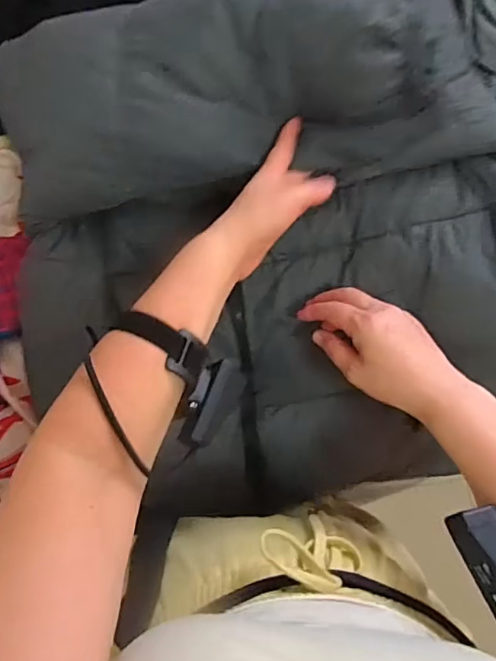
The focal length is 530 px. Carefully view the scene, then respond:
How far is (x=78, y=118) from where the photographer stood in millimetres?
480

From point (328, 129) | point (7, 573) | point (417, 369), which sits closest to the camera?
point (7, 573)

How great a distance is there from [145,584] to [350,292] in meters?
0.305

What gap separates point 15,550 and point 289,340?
1.162 ft

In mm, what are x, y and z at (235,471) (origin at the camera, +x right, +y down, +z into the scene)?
(-17, 160, 602)

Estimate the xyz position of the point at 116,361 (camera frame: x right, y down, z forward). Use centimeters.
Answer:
(-8.8, 2.1, 34.3)

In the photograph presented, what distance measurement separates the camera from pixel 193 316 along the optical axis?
38.4cm

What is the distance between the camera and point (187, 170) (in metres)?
0.485

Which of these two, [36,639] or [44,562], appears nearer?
[36,639]

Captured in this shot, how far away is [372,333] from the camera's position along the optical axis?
0.449 m

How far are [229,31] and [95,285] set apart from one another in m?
0.267

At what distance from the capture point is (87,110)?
18.80 inches

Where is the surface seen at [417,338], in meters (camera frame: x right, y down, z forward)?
(0.135, 0.007, 0.456)

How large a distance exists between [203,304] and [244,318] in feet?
0.533

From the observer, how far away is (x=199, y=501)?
0.596m

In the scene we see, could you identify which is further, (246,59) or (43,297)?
(43,297)

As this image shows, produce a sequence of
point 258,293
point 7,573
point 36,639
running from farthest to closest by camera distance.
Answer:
point 258,293 → point 7,573 → point 36,639

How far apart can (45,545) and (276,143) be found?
1.234 ft

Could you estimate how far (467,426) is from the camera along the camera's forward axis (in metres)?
0.417

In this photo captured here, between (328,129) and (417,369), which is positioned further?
(328,129)

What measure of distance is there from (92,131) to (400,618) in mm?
459

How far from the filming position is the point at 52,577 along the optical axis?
24.9 centimetres

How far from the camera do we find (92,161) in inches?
18.81
